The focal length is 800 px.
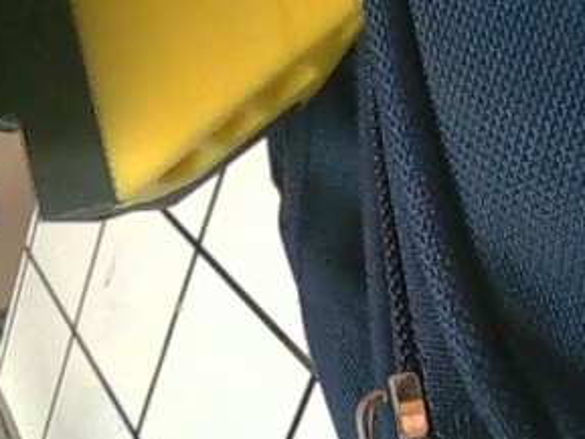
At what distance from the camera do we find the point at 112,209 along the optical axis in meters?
0.148

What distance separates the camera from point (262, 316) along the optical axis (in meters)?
0.302

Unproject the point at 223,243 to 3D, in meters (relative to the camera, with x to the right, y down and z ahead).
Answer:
(-0.028, 0.010, 0.332)

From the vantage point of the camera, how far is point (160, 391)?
361 millimetres

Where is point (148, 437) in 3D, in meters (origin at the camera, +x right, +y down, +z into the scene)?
(-0.066, 0.101, 0.364)

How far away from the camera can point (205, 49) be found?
0.449 feet

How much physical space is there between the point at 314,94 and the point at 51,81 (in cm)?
4.8

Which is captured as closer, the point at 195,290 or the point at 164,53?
the point at 164,53

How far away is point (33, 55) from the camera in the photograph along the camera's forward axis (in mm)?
145

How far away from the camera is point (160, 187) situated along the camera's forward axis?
0.146 meters

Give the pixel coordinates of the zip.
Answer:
(393, 282)

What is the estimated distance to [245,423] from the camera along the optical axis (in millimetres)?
301

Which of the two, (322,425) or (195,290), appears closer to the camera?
(322,425)

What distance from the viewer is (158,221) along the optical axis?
38.2 centimetres

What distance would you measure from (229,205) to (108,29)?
0.628ft

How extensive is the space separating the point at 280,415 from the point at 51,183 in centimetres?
16.5

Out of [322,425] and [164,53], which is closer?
[164,53]

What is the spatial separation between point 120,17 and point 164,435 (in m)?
0.250
